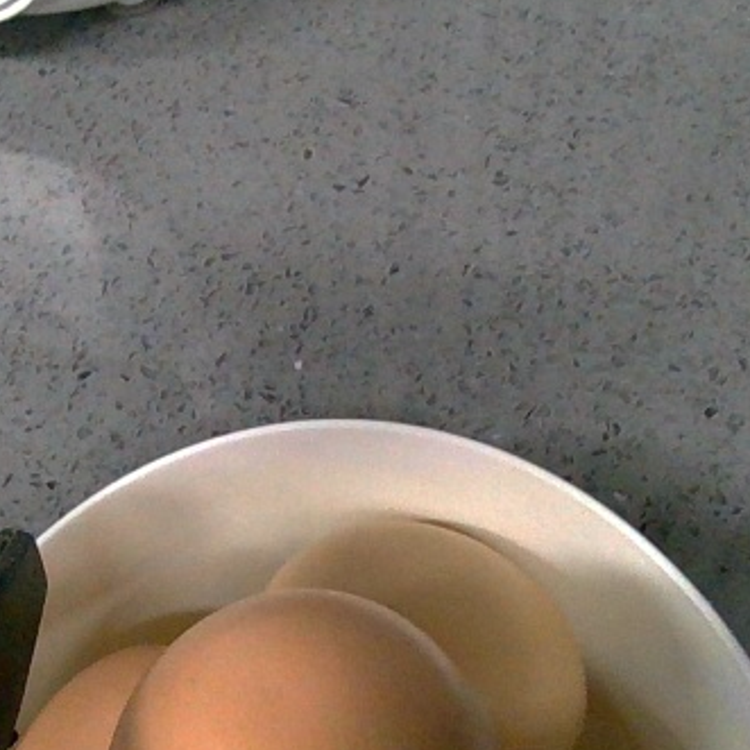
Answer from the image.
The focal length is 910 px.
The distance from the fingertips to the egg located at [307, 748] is 2.7 cm.
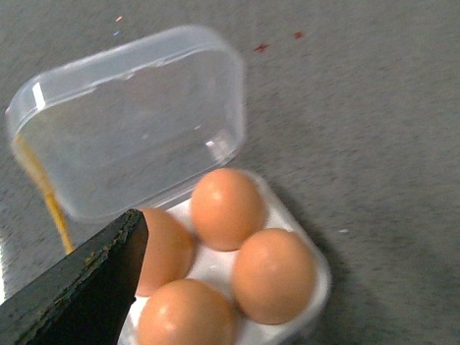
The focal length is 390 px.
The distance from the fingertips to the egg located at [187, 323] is 8.7 cm.
